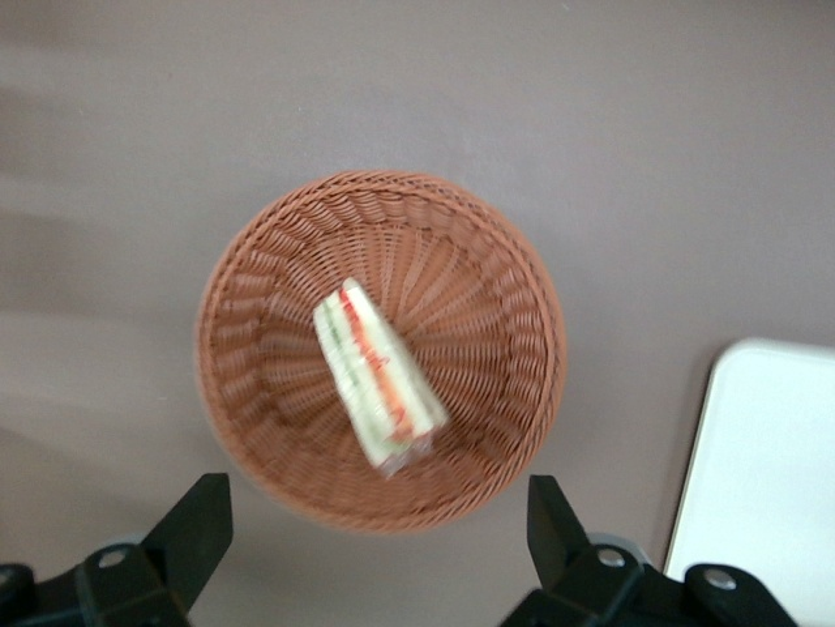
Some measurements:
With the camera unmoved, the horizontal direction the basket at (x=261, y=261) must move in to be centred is right.
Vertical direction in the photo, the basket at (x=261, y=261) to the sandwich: down.
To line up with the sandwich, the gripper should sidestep left.
